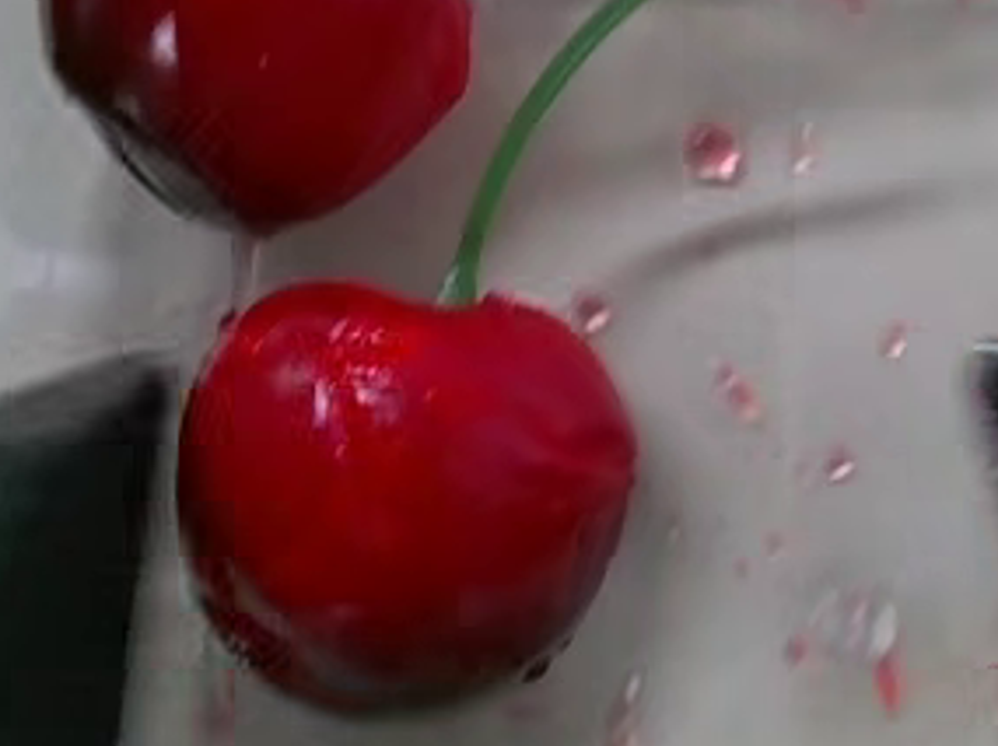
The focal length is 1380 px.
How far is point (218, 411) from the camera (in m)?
0.095
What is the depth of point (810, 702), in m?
0.108
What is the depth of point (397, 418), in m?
0.090
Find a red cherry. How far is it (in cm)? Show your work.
Pixel: (407, 471)
Endpoints: (179, 480), (622, 522)
Span in the image = sqrt((622 - 179)^2 + (522 - 480)^2) = 445 px
True span ≈ 3.1 cm
Depth = focal length * true span / span in the image = 1380 * 3.1 / 445 = 9.6 cm
